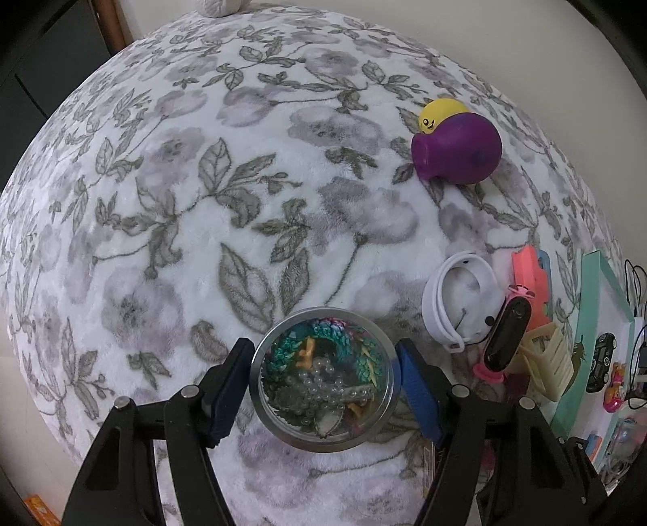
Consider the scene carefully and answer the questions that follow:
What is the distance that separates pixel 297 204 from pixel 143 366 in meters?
0.144

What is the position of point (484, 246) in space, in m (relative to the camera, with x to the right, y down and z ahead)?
(0.121, -0.024, 0.157)

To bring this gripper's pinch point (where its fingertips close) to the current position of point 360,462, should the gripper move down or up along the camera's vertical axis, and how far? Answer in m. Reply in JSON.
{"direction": "down", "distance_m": 0.077}

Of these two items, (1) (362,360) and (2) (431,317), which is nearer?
(1) (362,360)

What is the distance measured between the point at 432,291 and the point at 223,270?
0.396 feet

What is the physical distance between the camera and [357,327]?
10.7 cm

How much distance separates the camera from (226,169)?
15.2 cm

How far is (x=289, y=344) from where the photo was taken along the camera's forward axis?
102mm

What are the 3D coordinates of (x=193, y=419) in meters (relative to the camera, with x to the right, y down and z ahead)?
(-0.039, 0.043, 0.059)

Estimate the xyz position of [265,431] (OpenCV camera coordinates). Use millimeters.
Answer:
(-32, 87, 120)

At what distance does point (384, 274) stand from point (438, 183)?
88mm

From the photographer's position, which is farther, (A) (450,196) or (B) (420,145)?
(A) (450,196)

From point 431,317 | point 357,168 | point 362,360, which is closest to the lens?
point 362,360

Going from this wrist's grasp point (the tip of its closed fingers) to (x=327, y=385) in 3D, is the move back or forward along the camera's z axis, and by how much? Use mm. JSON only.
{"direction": "back", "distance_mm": 33}

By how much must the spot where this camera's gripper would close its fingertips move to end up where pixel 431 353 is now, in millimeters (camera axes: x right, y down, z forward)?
(67, 12, 7)

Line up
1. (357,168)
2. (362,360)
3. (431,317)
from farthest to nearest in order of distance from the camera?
(357,168) → (431,317) → (362,360)

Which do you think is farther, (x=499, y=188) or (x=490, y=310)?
(x=499, y=188)

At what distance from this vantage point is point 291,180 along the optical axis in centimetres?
15.3

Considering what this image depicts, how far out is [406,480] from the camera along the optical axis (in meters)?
0.118

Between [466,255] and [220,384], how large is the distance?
0.479 feet

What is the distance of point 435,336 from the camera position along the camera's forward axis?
0.134 meters

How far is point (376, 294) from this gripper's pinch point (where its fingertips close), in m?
0.042

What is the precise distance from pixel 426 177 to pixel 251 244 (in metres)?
0.127

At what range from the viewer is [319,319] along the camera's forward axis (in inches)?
4.18

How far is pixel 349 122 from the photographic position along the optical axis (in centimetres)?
17.0

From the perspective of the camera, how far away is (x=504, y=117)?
204 mm

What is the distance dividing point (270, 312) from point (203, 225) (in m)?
0.071
